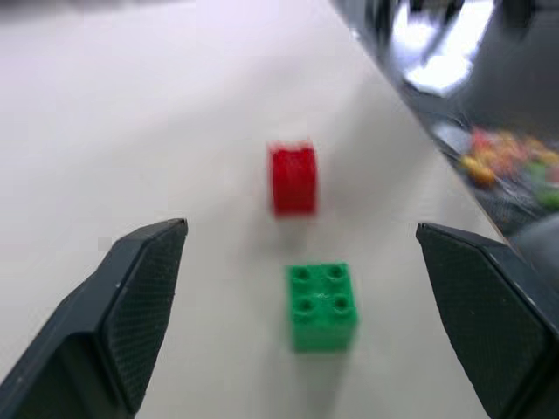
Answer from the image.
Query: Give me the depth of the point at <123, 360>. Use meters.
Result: Maybe 0.063m.
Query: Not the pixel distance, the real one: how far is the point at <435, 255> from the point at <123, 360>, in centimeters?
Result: I get 8.0cm.
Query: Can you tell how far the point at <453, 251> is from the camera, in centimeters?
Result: Maybe 8.4cm.
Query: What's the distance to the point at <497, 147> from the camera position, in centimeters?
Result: Its depth is about 107.3cm.
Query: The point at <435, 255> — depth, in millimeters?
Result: Its depth is about 94mm.
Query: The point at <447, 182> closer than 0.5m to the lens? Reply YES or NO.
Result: YES
